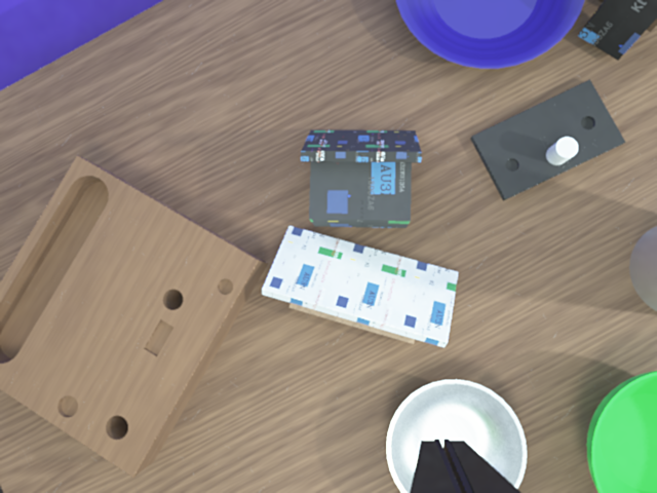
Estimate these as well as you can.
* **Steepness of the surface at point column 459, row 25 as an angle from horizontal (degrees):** 1 degree
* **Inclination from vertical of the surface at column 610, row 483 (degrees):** 39 degrees
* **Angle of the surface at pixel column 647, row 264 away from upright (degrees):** 3 degrees
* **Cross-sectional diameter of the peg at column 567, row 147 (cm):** 1.9 cm
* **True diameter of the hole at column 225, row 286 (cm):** 1.4 cm
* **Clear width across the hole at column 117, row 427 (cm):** 2.1 cm
